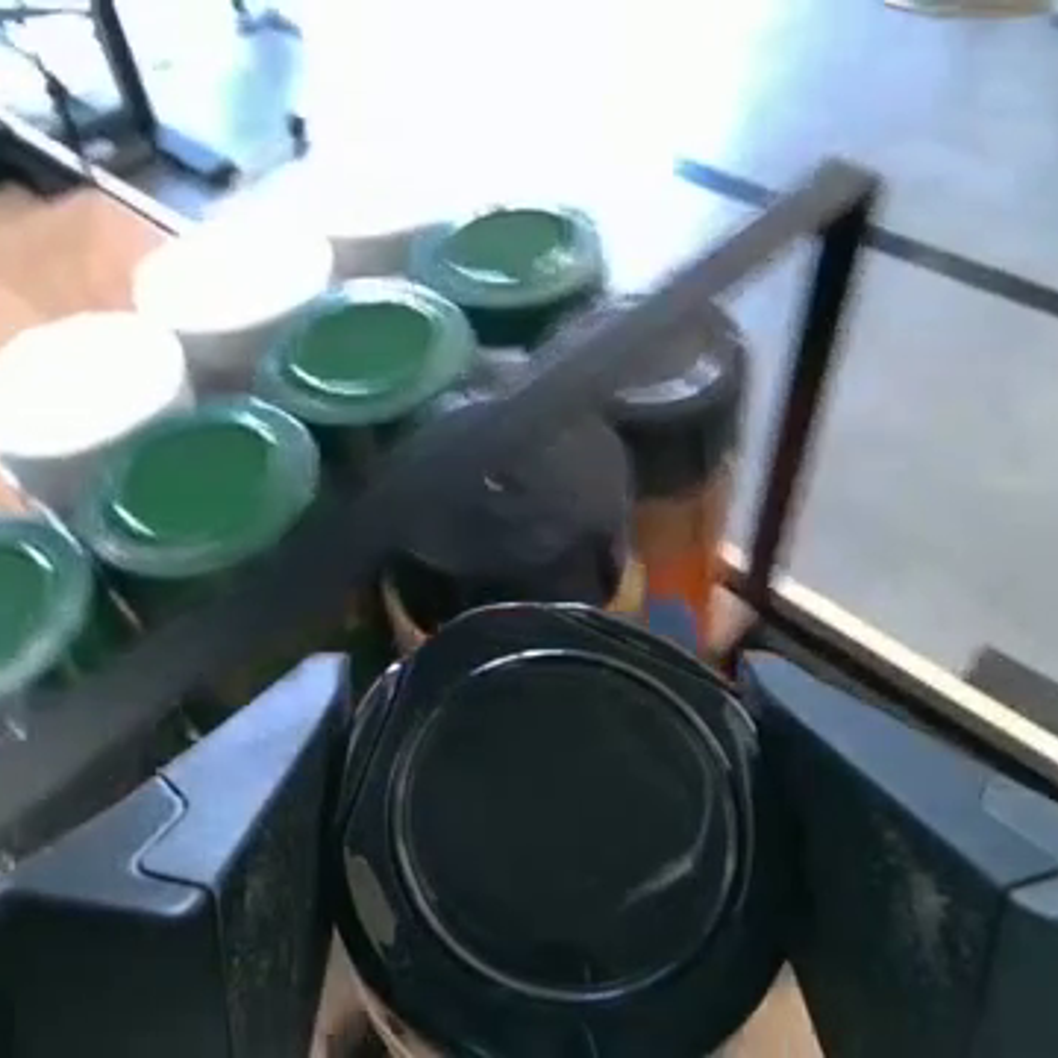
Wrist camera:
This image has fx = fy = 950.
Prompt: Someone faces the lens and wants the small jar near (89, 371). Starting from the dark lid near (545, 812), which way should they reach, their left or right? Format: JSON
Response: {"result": "right"}

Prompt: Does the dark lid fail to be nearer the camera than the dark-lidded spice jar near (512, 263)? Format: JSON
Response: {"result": "no"}

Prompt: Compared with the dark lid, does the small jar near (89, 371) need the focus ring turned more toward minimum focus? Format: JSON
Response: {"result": "no"}

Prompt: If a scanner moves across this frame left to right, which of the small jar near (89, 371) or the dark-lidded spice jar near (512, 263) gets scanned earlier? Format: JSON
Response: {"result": "the small jar"}

